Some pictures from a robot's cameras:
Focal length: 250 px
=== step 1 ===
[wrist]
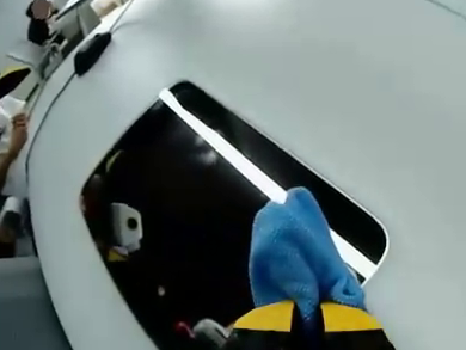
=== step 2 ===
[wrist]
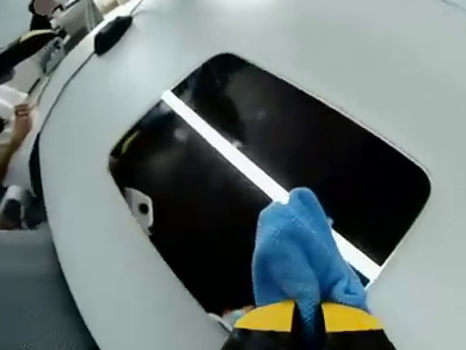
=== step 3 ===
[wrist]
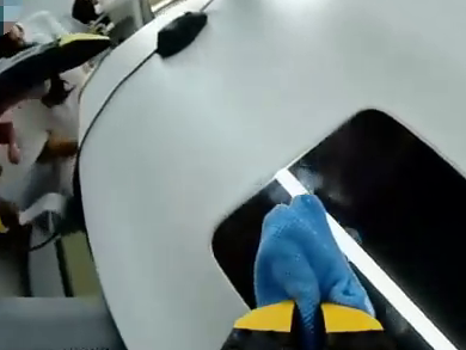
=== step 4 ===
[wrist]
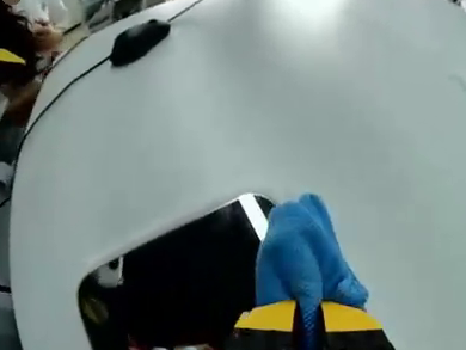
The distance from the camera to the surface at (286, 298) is 11 cm.
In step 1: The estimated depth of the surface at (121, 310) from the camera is 16 cm.
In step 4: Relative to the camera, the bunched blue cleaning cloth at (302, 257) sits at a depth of 11 cm.
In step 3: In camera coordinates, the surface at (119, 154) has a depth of 26 cm.
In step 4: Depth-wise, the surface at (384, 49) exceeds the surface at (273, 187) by 9 cm.
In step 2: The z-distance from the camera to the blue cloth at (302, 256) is 11 cm.
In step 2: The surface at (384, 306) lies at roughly 11 cm from the camera.
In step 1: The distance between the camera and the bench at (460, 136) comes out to 12 cm.
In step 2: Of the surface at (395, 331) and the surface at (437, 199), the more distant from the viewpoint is the surface at (437, 199).
